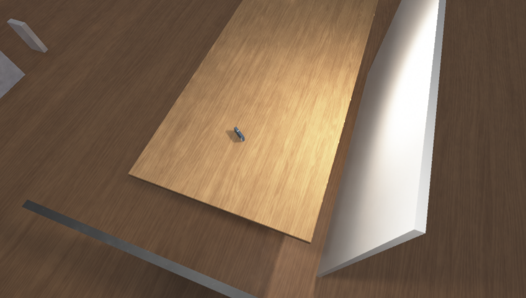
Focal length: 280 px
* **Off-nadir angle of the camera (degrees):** 29°
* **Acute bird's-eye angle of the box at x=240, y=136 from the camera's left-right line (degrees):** 55°
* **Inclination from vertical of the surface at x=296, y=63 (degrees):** 90°
